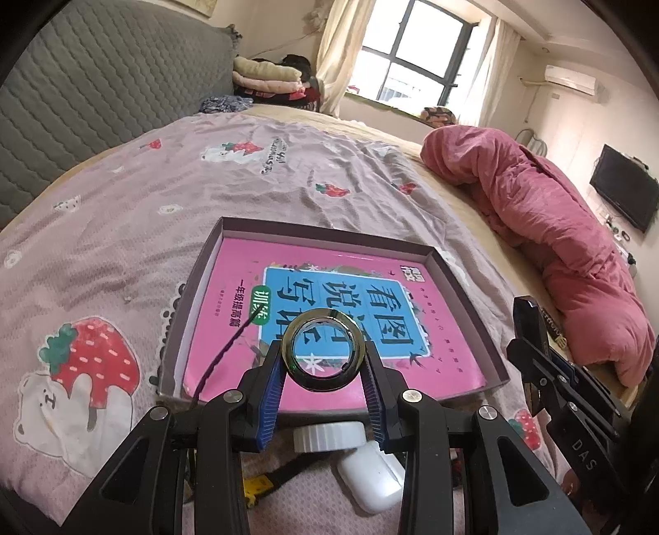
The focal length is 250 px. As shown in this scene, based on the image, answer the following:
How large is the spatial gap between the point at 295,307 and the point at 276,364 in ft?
0.487

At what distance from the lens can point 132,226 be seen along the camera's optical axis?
0.867 feet

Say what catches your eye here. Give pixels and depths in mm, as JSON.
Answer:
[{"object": "shallow grey box", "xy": [231, 255], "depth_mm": 280}, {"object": "white capped bottle", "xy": [330, 436], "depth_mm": 137}, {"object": "pink book", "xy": [231, 296], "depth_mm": 237}, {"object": "white case", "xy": [371, 473], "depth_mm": 141}, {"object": "round metal-rimmed lens", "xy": [323, 350], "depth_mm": 219}]

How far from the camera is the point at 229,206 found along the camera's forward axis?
362mm

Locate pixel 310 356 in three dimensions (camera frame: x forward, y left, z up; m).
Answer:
(0.212, 0.013, -0.063)

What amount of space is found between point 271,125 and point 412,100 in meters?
3.197

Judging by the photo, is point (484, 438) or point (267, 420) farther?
point (267, 420)

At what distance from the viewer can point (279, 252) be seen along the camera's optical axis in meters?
0.306

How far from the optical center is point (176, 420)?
0.217ft

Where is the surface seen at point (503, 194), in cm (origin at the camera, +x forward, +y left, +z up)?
(63.0, -56.8, 28.2)

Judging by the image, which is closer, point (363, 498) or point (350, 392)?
point (363, 498)

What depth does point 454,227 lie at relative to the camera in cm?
48.4

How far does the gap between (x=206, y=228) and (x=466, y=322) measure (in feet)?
1.155

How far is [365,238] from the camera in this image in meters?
0.333

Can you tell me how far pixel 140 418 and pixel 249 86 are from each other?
6.316ft

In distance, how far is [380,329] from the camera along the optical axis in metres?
0.253

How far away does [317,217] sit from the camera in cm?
40.0

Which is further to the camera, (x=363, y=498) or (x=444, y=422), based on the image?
(x=363, y=498)
